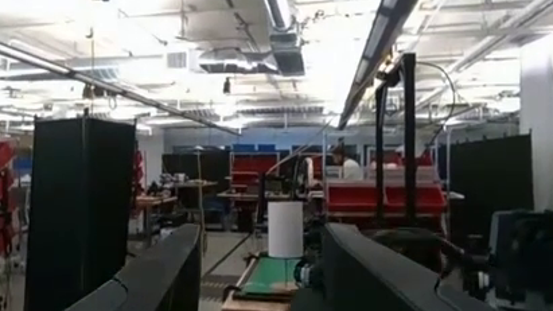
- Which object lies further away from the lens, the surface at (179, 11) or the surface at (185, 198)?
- The surface at (185, 198)
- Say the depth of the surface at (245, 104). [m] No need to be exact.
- 5.9 m
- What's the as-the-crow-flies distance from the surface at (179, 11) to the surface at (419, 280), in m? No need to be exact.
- 4.8 m
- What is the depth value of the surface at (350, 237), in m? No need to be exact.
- 0.1 m
